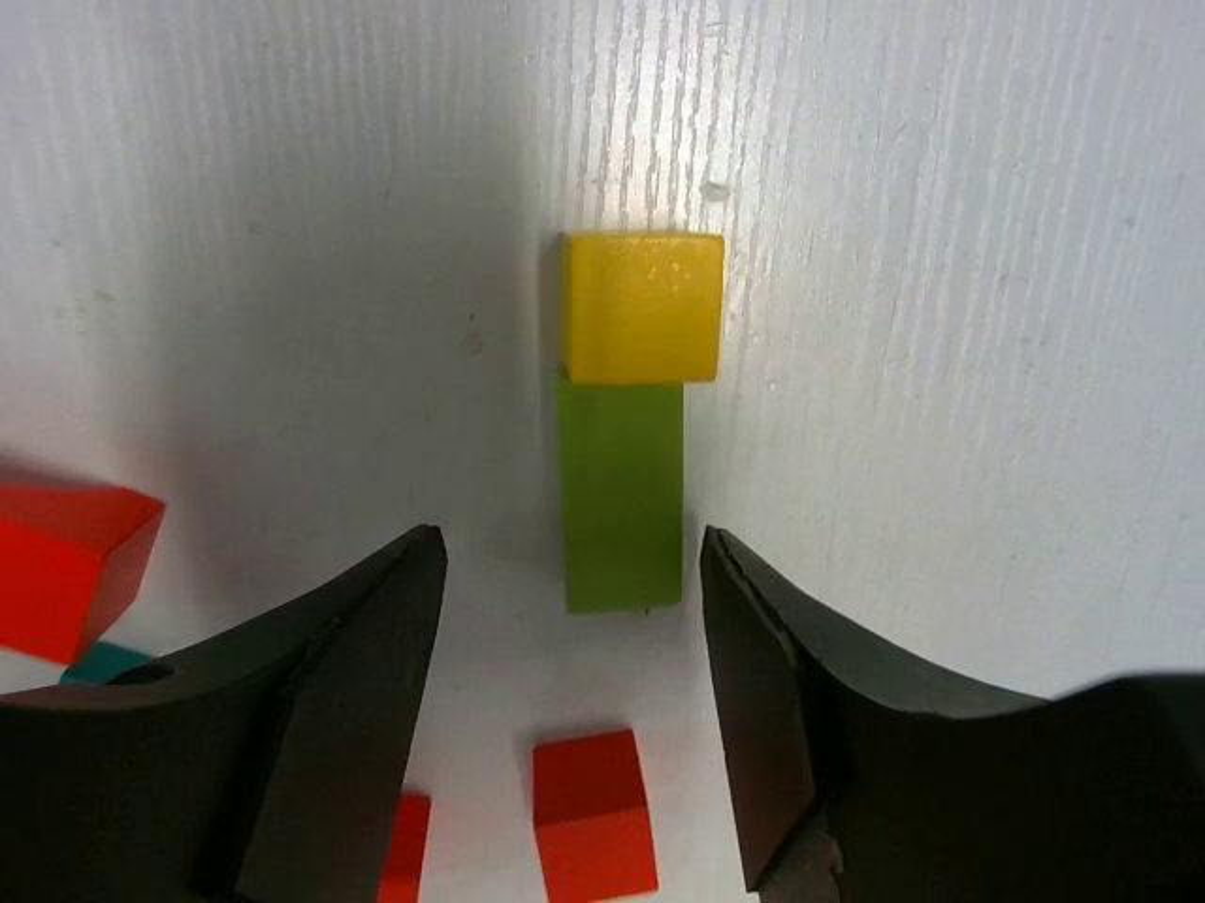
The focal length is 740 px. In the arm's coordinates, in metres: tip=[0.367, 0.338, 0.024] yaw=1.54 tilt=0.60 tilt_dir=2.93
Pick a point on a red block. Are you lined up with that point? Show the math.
Red block: pixel (72, 544)
Where the gripper would land if lowered straight down: (571, 544)
Offset right in the image ≈ -0.087 m
Offset up in the image ≈ 0.008 m
Image right, in the arm's axes = (cos(yaw), sin(yaw)) = (cos(1.54), sin(1.54)) = (0.031, 1.000)
Image up, in the arm's axes = (-sin(yaw), cos(yaw)) = (-1.000, 0.031)
Move = offset right · image right + offset up · image up = -0.087 · (0.031, 1.000) + 0.008 · (-1.000, 0.031) = (-0.011, -0.087) m
New position = tip + move = (0.367, 0.338) + (-0.011, -0.087) = (0.356, 0.251) m
Distance to move = √((-0.011)² + (-0.087)²) = 0.088 m
Lined up (within 0.02 m)? 0.088 ≥ 0.02, so no
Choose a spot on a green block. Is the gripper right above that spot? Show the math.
Green block: pixel (622, 431)
Where the gripper would land if lowered straight down: (571, 544)
Offset right in the image ≈ 0.009 m
Offset up in the image ≈ 0.024 m
Image right, in the arm's axes = (cos(yaw), sin(yaw)) = (cos(1.54), sin(1.54)) = (0.031, 1.000)
Image up, in the arm's axes = (-sin(yaw), cos(yaw)) = (-1.000, 0.031)
Move = offset right · image right + offset up · image up = 0.009 · (0.031, 1.000) + 0.024 · (-1.000, 0.031) = (-0.024, 0.010) m
New position = tip + move = (0.367, 0.338) + (-0.024, 0.010) = (0.343, 0.348) m
Distance to move = √((-0.024)² + 0.010²) = 0.026 m
Lined up (within 0.02 m)? 0.026 ≥ 0.02, so no
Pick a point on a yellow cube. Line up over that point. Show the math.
Yellow cube: pixel (642, 292)
Where the gripper would land if lowered straight down: (571, 544)
Offset right in the image ≈ 0.010 m
Offset up in the image ≈ 0.051 m
Image right, in the arm's axes = (cos(yaw), sin(yaw)) = (cos(1.54), sin(1.54)) = (0.031, 1.000)
Image up, in the arm's axes = (-sin(yaw), cos(yaw)) = (-1.000, 0.031)
Move = offset right · image right + offset up · image up = 0.010 · (0.031, 1.000) + 0.051 · (-1.000, 0.031) = (-0.051, 0.012) m
New position = tip + move = (0.367, 0.338) + (-0.051, 0.012) = (0.316, 0.350) m
Distance to move = √((-0.051)² + 0.012²) = 0.052 m
Lined up already (within 0.02 m)? 0.052 ≥ 0.02, so no
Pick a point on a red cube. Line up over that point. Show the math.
Red cube: pixel (407, 845)
Where the gripper would land if lowered straight down: (571, 544)
Offset right in the image ≈ -0.038 m
Offset up in the image ≈ -0.072 m
Image right, in the arm's axes = (cos(yaw), sin(yaw)) = (cos(1.54), sin(1.54)) = (0.031, 1.000)
Image up, in the arm's axes = (-sin(yaw), cos(yaw)) = (-1.000, 0.031)
Move = offset right · image right + offset up · image up = -0.038 · (0.031, 1.000) + (-0.072) · (-1.000, 0.031) = (0.071, -0.040) m
New position = tip + move = (0.367, 0.338) + (0.071, -0.040) = (0.438, 0.298) m
Distance to move = √(0.071² + (-0.040)²) = 0.081 m
Lined up already (within 0.02 m)? 0.081 ≥ 0.02, so no
